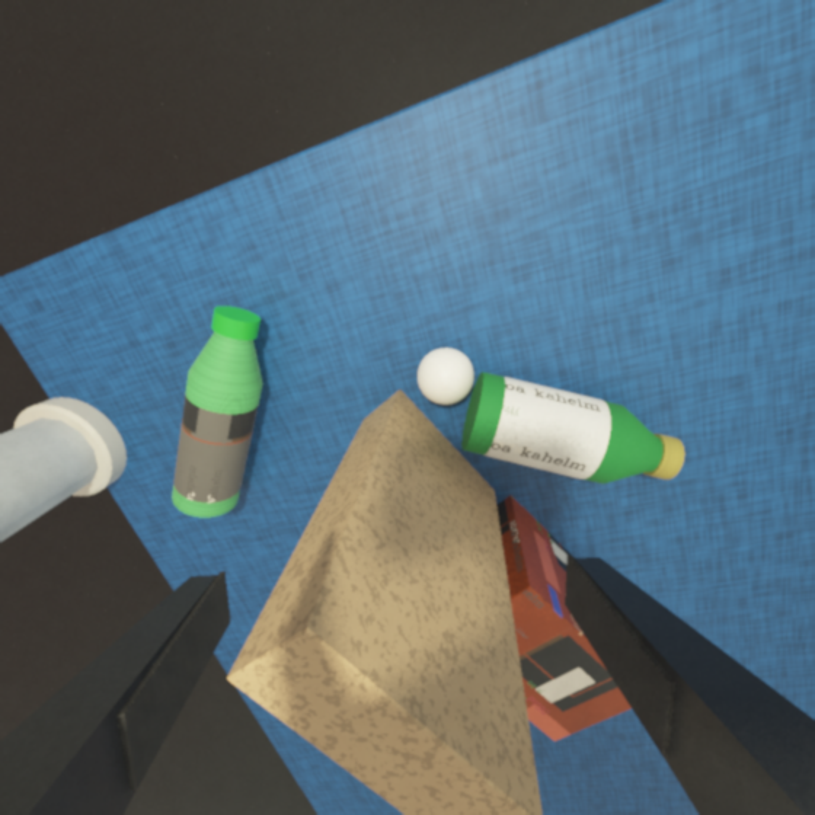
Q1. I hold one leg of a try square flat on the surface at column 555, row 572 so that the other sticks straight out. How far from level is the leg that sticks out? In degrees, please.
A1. around 0 degrees

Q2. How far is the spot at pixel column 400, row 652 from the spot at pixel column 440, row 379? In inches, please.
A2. around 6.6 in

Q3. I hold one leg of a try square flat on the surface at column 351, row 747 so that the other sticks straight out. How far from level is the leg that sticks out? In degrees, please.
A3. around 90 degrees

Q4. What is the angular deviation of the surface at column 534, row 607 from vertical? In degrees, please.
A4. around 90 degrees

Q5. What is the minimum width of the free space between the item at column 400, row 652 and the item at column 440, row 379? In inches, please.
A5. around 0.7 in

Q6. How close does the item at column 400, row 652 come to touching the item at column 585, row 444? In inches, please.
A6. around 0.6 in

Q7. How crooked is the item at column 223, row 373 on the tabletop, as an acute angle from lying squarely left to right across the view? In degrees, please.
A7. around 71 degrees

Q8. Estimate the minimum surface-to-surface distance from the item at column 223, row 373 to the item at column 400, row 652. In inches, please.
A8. around 3.1 in

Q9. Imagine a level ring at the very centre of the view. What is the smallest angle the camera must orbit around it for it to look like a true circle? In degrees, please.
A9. around 23 degrees

